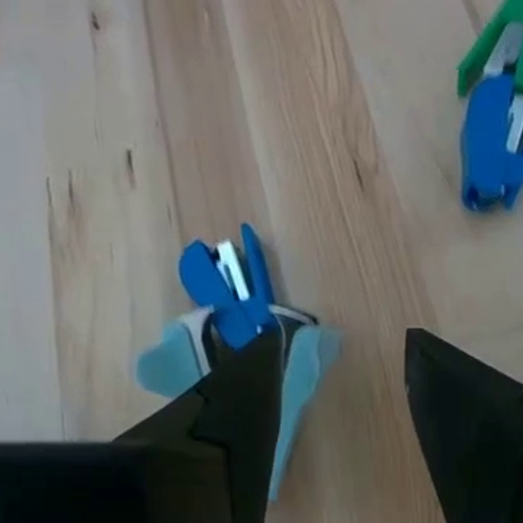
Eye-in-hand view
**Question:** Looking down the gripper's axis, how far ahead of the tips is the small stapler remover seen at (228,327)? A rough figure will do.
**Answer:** 3 centimeters

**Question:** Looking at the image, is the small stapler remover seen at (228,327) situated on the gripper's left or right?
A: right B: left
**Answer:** B

